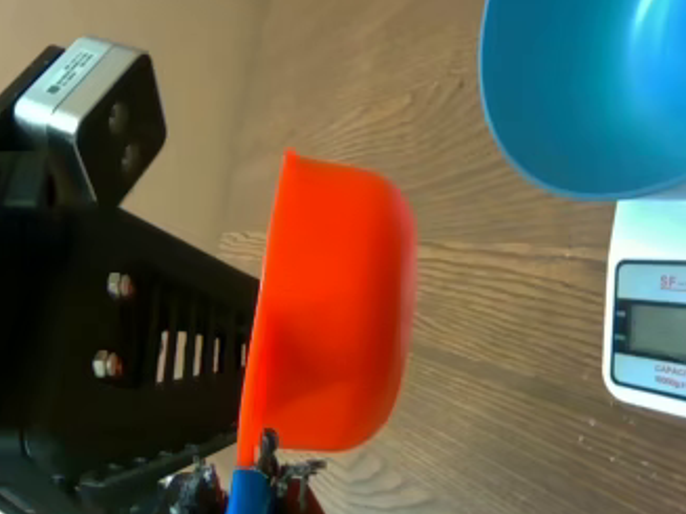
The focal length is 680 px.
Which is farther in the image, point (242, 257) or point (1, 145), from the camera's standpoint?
point (242, 257)

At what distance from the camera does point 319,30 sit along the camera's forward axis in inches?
30.84

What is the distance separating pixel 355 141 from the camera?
2.115ft

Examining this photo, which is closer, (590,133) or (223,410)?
(223,410)

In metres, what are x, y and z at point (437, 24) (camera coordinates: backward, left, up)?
(-0.552, -0.073, 0.184)

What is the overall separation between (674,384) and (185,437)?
8.63 inches

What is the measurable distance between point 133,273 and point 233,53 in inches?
34.40

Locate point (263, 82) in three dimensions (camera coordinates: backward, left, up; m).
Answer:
(-0.936, 0.112, 0.240)

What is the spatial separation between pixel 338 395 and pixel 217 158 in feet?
2.95

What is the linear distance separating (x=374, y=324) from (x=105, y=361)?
68mm

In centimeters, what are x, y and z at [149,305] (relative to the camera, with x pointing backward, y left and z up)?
(-16.9, 4.9, -1.2)

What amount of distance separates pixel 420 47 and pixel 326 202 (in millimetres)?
476

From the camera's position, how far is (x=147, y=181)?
0.94 metres

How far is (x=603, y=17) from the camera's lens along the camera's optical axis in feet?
1.01

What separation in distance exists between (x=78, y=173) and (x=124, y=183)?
23mm

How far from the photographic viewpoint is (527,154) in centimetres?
27.5

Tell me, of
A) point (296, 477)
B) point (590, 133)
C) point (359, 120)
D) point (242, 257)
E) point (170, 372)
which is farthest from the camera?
point (242, 257)

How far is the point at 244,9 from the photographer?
38.48 inches

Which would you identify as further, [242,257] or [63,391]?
[242,257]

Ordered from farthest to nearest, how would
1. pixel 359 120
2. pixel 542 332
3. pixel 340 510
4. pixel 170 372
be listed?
pixel 359 120 → pixel 340 510 → pixel 542 332 → pixel 170 372

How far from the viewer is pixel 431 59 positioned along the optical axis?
0.55 metres

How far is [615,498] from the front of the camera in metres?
0.33

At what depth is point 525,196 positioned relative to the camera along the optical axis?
42.1 centimetres
